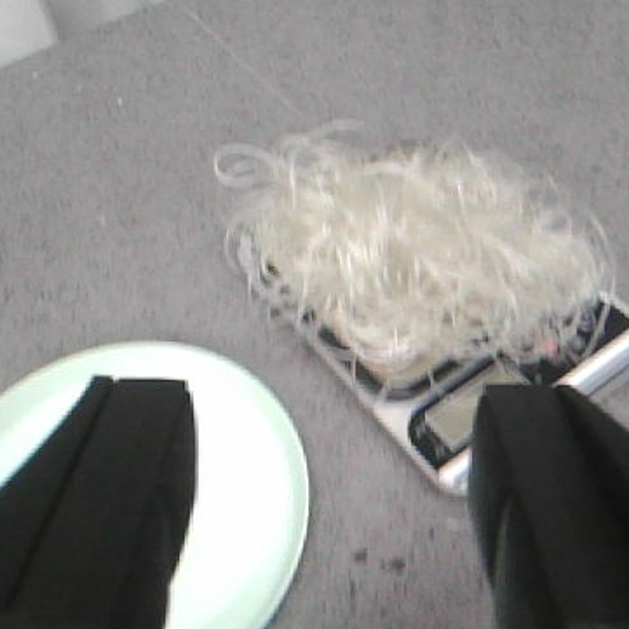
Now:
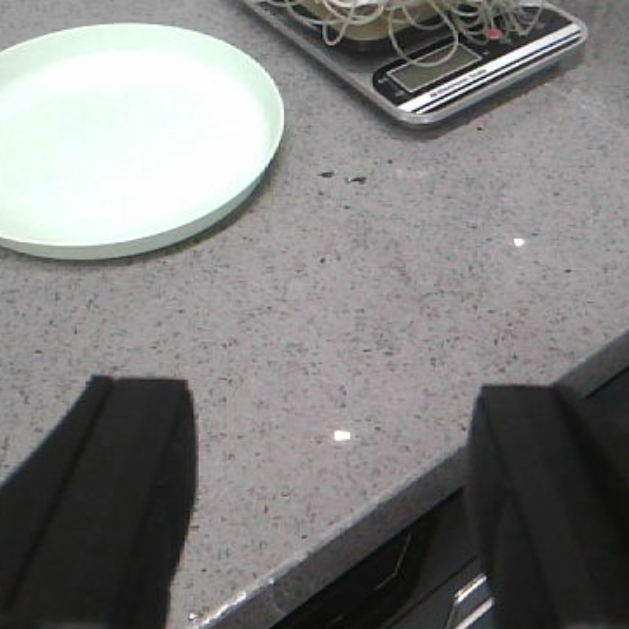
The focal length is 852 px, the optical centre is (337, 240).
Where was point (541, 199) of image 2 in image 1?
hidden
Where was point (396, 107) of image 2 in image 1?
[436, 473]
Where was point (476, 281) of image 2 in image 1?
out of view
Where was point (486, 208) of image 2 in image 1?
hidden
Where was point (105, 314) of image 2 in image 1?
out of view
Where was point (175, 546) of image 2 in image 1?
on the gripper
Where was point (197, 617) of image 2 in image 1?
out of view
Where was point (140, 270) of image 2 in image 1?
out of view
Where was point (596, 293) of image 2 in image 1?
out of view
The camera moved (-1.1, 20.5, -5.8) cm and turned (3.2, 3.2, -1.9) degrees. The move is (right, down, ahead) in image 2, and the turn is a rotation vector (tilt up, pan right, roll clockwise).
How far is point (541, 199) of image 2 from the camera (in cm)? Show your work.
Match in image 1: hidden, so can't triangulate
Depth by eye ≈ 43.6 cm
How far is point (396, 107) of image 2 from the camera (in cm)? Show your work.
Match in image 1: (436, 473)
Lens distortion: small
Corrected for the turn = (436, 473) rotated by (-3.2, -3.2, 1.9) degrees = (381, 526)
Parallax in y = 526 - 107 = 419 px
Pixels from centre = 526 - 240 = 286 px
Depth = (focal length · move down - pixels from centre · move ahead) / parallax = (852 · 20.5 - 286 · (-5.8)) / 419 = (17466 - (-1658.8)) / 419 = 19124.8 / 419 = 45.6 cm
